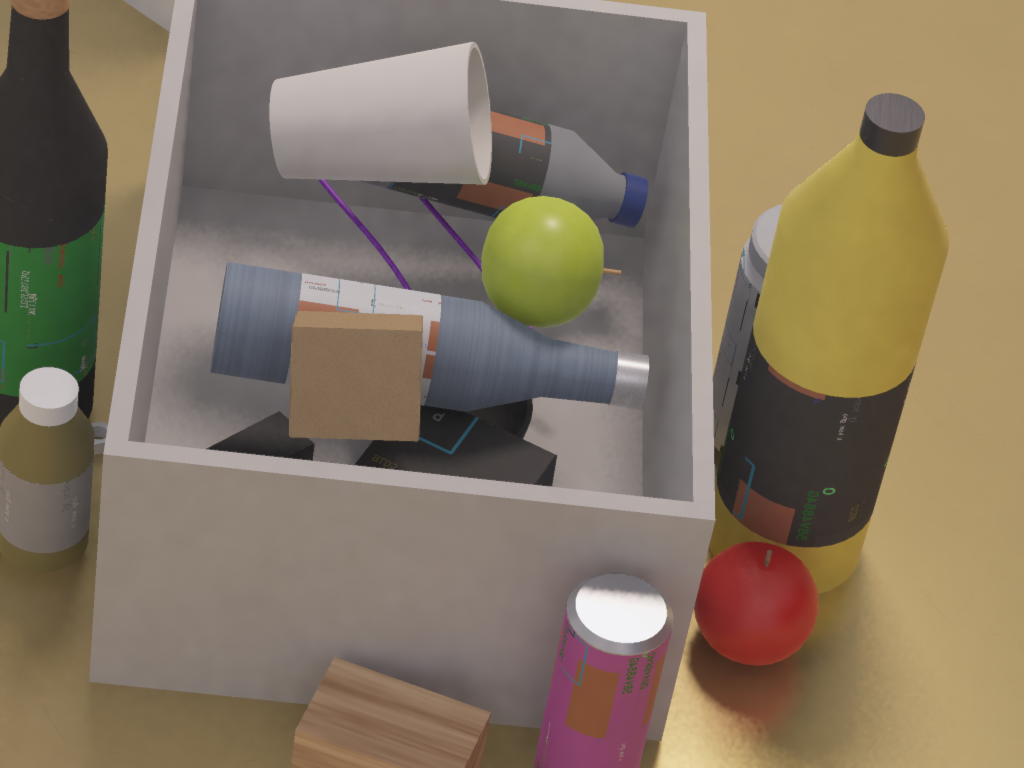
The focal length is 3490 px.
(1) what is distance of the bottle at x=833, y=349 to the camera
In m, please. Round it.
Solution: around 1.8 m
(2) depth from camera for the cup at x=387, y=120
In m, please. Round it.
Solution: around 1.9 m
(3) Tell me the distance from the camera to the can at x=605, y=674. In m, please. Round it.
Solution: around 1.7 m
